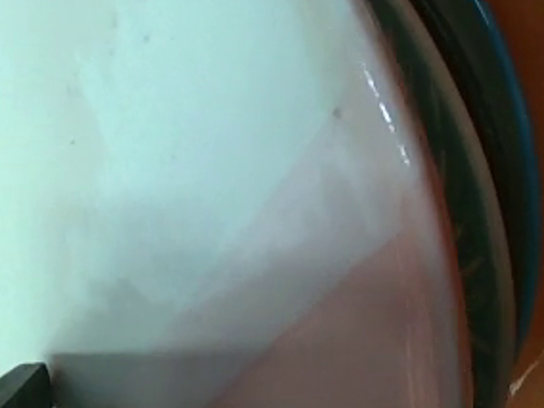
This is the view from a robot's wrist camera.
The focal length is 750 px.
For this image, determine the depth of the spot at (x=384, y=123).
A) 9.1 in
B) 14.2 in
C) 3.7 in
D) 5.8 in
C
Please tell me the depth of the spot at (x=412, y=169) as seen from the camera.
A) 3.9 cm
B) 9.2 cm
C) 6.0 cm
B
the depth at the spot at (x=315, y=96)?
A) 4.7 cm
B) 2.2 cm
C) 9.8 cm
C
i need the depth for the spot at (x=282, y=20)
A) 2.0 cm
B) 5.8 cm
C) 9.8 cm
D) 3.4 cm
C
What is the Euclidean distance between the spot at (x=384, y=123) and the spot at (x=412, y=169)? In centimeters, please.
0.7 cm
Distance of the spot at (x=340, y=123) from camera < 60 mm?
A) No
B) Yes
A
